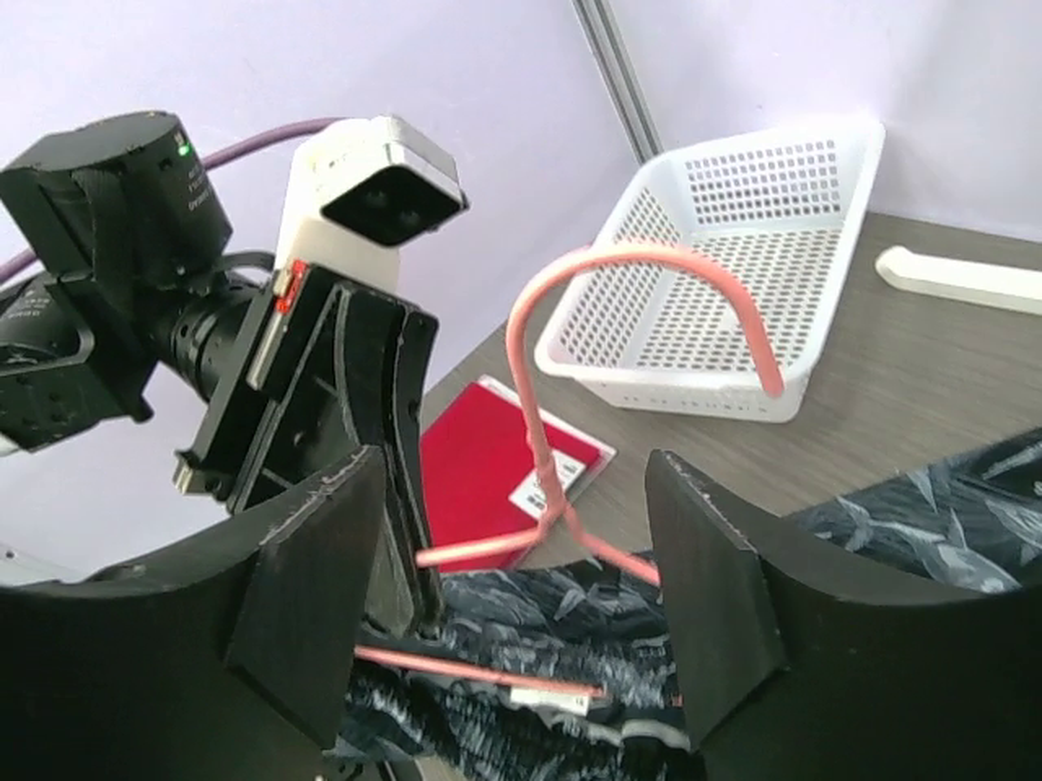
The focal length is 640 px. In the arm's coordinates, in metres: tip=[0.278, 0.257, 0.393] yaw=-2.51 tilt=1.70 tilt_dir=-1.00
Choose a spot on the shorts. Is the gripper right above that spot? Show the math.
Shorts: pixel (912, 521)
Spot straight below the gripper: below the image
Error right in the image ≈ 0.122 m
Error up in the image ≈ 0.131 m
Image right, in the arm's axes = (cos(yaw), sin(yaw)) = (cos(-2.51), sin(-2.51)) = (-0.807, -0.590)
Image up, in the arm's axes = (-sin(yaw), cos(yaw)) = (0.590, -0.807)
Move = error right * image right + error up * image up = 0.122 * (-0.807, -0.590) + 0.131 * (0.590, -0.807) = (-0.021, -0.178) m
Target = tip + move = (0.278, 0.257) + (-0.021, -0.178) = (0.257, 0.079) m
Length of the move = sqrt((-0.021)^2 + (-0.178)^2) = 0.179 m
Lined up (within 0.02 m)? 0.179 >= 0.02, so no
